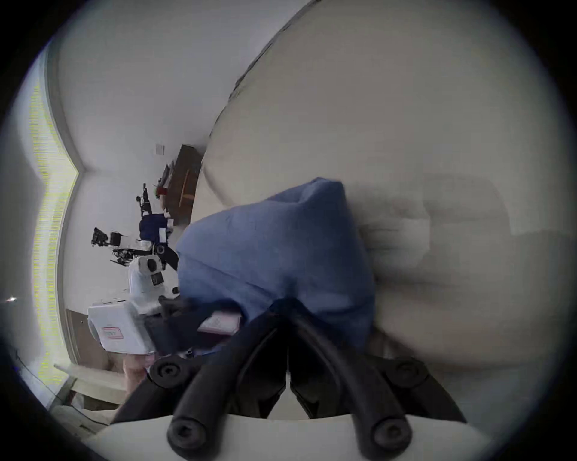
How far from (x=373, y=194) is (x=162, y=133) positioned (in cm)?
190.5

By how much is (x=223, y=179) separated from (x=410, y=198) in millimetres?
431

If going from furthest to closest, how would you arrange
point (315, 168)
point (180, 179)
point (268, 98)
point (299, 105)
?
point (180, 179)
point (268, 98)
point (299, 105)
point (315, 168)

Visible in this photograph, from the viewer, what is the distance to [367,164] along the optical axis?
4.15 inches

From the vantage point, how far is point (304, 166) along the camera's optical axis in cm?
16.0

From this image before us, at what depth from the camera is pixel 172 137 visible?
127.1 centimetres

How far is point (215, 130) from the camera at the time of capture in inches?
40.00

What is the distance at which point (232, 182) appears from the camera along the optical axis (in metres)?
0.341

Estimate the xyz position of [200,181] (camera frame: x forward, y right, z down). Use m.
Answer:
(0.951, -0.547, -0.310)

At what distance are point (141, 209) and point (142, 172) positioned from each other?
93.0cm

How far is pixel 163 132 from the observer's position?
3.871 feet

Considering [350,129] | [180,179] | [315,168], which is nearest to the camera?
[350,129]

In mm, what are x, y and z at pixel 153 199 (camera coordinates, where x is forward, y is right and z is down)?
(1782, -1781, -417)

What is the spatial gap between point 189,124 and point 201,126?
113mm

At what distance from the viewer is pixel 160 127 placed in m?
1.106

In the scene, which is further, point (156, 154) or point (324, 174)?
point (156, 154)

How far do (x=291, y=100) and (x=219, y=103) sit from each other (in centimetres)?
127.0

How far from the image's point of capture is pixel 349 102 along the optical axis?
0.122 meters

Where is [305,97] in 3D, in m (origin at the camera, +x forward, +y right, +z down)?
(0.178, 0.022, -0.174)

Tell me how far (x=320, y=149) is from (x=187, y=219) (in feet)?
6.171

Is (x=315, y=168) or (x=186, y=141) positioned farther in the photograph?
(x=186, y=141)

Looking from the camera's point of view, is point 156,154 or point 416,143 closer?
point 416,143

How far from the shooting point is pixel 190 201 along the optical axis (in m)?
1.404
